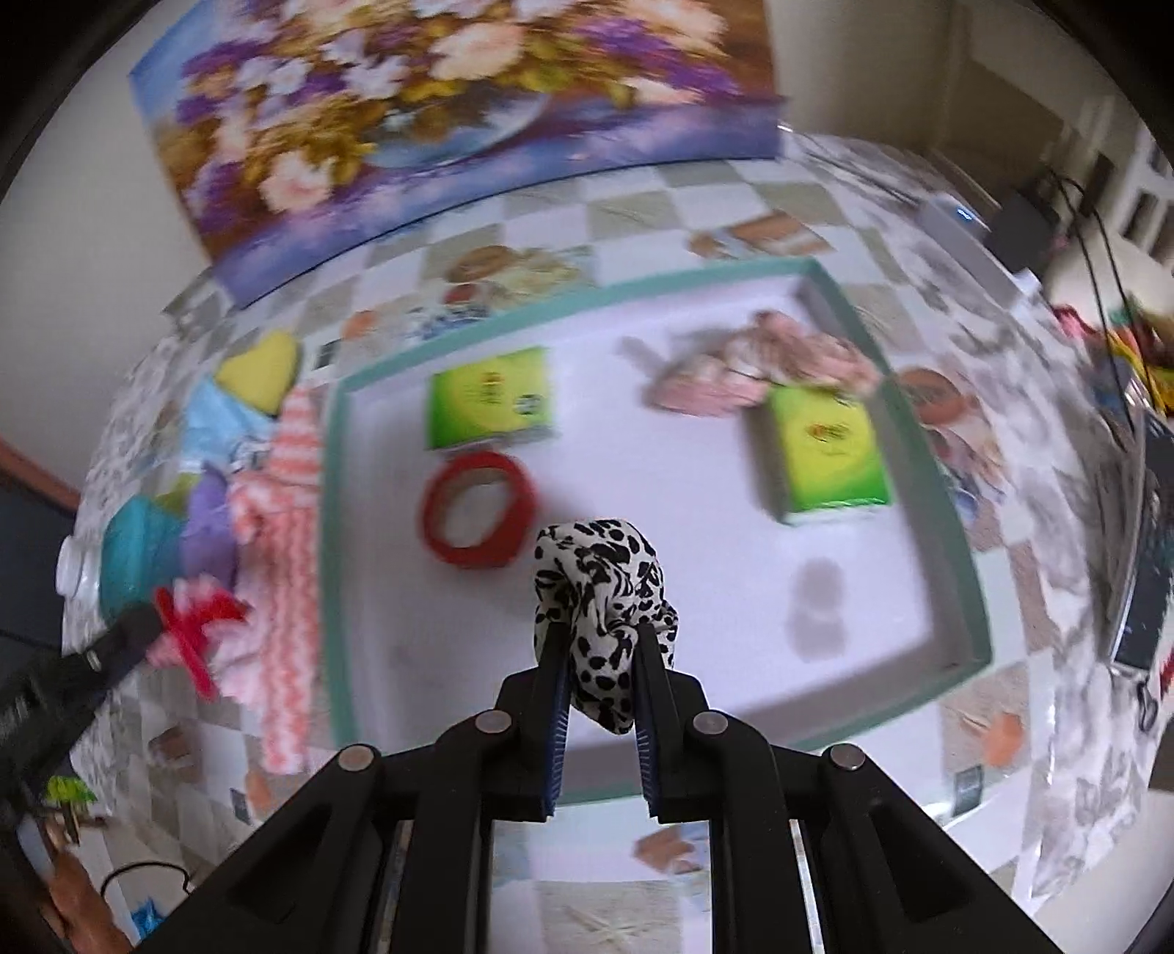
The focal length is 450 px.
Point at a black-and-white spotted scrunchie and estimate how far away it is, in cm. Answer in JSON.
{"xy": [596, 580], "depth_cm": 11.4}
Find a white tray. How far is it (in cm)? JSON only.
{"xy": [331, 514], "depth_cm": 21.0}
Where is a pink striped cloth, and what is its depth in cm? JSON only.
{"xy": [283, 529], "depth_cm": 22.9}
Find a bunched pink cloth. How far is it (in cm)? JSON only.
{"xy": [764, 364], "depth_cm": 17.4}
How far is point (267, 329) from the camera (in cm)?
32.5
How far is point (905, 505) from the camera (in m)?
0.180
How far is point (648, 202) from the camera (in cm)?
27.7
